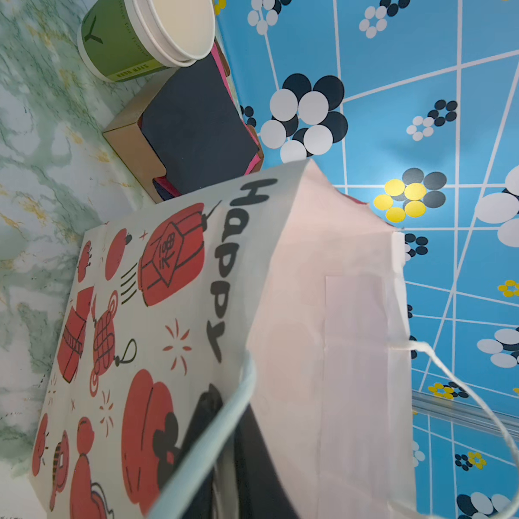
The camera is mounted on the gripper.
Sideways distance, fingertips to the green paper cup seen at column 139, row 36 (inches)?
left: 2.7
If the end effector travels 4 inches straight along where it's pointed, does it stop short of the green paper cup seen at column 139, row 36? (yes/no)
yes
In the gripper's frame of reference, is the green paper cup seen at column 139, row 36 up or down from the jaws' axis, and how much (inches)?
up: 4.9
